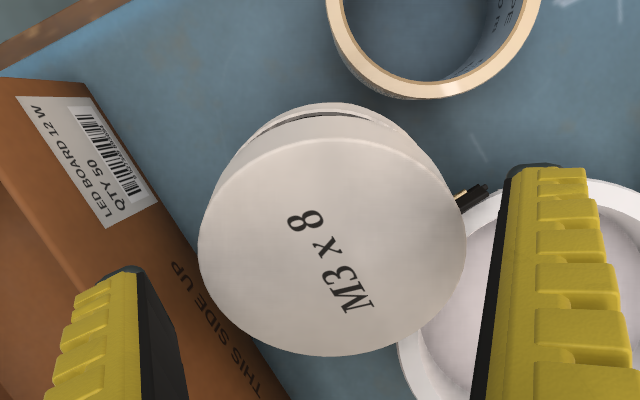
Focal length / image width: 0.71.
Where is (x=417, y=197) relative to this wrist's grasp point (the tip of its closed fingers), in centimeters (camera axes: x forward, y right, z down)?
(0.1, 2.8, -1.8)

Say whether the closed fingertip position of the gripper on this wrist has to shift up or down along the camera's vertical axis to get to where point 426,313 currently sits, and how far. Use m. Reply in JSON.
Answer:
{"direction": "down", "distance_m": 0.023}

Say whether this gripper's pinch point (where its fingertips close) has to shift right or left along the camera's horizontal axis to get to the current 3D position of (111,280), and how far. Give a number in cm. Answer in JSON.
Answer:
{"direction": "left", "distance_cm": 6.3}

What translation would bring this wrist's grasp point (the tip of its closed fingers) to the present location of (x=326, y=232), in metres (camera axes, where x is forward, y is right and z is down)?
(0.007, 0.000, -0.007)

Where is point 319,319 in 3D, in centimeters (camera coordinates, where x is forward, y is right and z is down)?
(16.4, 0.0, 4.3)

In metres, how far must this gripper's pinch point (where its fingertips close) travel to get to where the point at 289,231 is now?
0.015

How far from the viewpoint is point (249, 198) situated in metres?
0.140

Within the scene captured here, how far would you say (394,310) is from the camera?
16.3cm

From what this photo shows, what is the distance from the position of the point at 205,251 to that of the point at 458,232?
0.268 feet

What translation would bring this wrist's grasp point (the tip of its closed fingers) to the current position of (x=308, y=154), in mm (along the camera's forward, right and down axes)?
(-7, -5, -31)

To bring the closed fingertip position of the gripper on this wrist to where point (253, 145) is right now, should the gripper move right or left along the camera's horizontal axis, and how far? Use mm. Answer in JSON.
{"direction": "left", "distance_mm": 23}

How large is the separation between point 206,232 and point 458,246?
0.081 m

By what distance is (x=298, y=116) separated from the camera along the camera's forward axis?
0.509ft

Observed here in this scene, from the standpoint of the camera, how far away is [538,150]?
0.846 feet

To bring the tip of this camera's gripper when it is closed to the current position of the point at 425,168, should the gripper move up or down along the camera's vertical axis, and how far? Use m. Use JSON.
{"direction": "up", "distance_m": 0.027}

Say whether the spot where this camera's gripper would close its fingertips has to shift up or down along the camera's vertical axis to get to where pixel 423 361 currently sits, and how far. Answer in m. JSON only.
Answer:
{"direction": "down", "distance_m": 0.061}

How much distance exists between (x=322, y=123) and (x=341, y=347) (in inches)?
3.33

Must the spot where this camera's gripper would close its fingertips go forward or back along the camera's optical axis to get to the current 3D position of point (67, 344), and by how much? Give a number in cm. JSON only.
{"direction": "back", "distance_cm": 3.1}

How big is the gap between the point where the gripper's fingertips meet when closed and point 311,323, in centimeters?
3.8

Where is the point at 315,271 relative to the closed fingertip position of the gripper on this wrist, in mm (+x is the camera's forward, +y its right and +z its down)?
(14, -4, 6)
